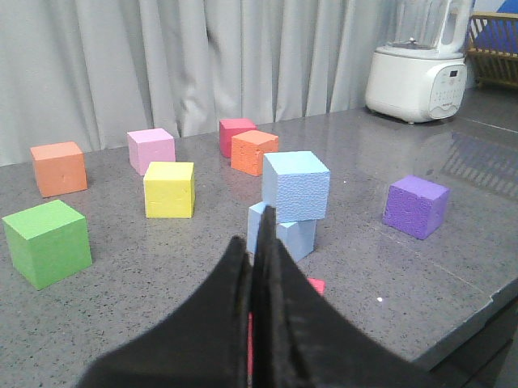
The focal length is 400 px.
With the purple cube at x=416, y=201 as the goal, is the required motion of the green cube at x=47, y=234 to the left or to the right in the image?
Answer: right
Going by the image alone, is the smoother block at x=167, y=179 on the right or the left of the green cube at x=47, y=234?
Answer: right
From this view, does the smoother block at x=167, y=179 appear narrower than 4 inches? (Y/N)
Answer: Y
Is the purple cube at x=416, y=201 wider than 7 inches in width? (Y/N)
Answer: N
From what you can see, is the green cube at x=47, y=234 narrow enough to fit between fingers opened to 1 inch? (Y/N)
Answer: N
